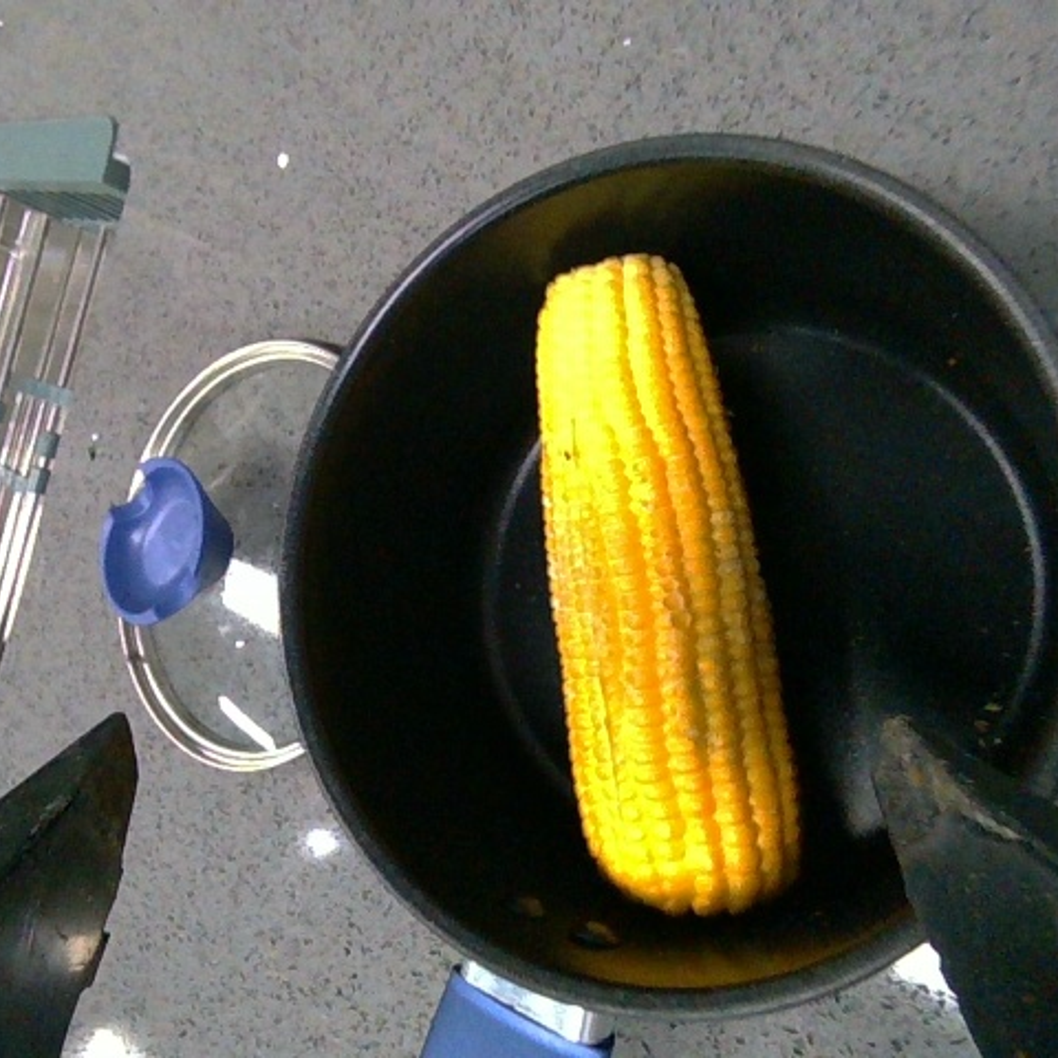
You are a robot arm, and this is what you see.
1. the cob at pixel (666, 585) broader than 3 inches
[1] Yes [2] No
2
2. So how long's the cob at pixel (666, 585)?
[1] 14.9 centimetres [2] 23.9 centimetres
1
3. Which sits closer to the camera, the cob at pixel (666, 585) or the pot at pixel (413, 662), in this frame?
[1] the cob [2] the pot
1
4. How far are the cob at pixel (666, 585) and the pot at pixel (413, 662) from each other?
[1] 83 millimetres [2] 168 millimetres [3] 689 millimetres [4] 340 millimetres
1
